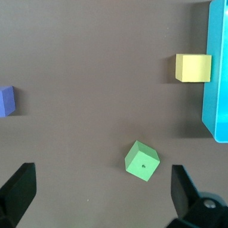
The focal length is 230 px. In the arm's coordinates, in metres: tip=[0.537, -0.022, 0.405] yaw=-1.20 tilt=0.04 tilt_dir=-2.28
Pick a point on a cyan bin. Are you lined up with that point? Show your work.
Cyan bin: pixel (215, 61)
Spot straight below the gripper: (111, 84)
Gap right in the picture ≈ 0.225 m
Gap up in the picture ≈ 0.059 m
Picture right, in the arm's axes = (cos(yaw), sin(yaw)) = (cos(-1.20), sin(-1.20)) = (0.362, -0.932)
Picture up, in the arm's axes = (-sin(yaw), cos(yaw)) = (0.932, 0.362)
Move = gap right · picture right + gap up · picture up = 0.225 · (0.362, -0.932) + 0.059 · (0.932, 0.362) = (0.136, -0.188) m
New position = tip + move = (0.537, -0.022) + (0.136, -0.188) = (0.673, -0.210) m
Distance to move = √(0.136² + (-0.188)²) = 0.232 m
Lined up (within 0.02 m)? 0.232 ≥ 0.02, so no
